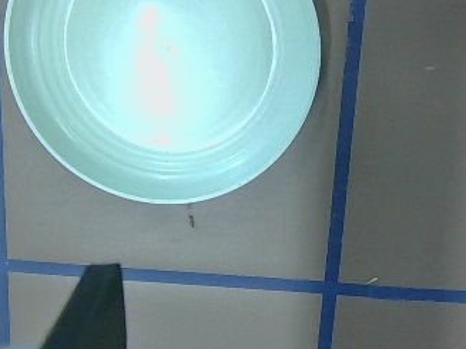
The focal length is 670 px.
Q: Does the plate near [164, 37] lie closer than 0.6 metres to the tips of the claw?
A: yes
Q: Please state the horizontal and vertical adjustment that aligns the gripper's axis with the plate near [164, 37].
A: left 0.089 metres and up 0.031 metres
